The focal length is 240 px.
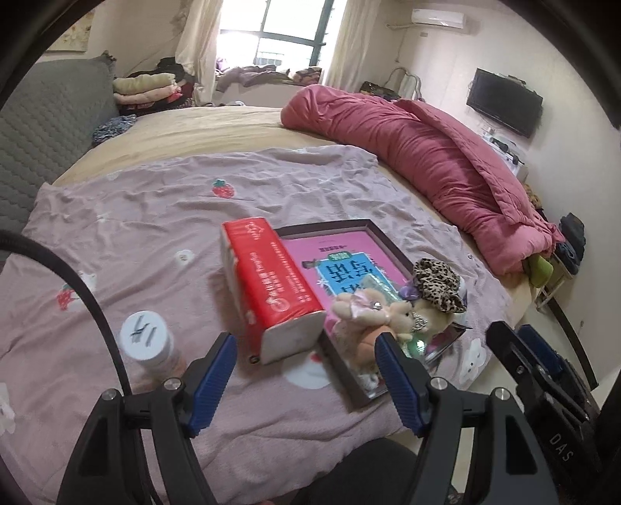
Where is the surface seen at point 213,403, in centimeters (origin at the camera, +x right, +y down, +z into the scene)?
(-3.7, 5.2, 7.9)

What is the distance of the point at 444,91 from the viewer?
5.898 ft

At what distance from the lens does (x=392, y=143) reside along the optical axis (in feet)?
2.651

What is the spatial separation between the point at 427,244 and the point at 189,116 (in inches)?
56.05

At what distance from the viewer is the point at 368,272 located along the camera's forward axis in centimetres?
41.3

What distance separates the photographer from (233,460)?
0.183 m

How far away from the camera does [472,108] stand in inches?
62.42

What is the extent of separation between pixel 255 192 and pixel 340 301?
14.66 inches

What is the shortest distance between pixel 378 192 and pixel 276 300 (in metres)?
0.554

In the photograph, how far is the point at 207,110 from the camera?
3.988ft

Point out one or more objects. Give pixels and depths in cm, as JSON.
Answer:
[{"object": "dark shallow box", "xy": [373, 229], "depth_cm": 48.6}, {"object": "leopard-print scrunchie", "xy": [437, 286], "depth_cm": 28.3}, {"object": "beige plush bunny", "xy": [369, 311], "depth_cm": 25.7}, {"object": "white-capped bottle", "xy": [148, 346], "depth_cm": 16.4}]

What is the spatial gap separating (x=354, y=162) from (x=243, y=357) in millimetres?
712

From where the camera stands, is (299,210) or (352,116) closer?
(299,210)

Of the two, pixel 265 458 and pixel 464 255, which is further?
pixel 464 255

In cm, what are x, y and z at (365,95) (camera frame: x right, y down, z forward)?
(31.9, -97.6, 103.6)

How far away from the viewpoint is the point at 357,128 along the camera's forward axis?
896 mm

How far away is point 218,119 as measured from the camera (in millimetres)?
1055

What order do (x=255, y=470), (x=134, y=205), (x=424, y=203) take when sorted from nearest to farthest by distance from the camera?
(x=255, y=470) < (x=134, y=205) < (x=424, y=203)
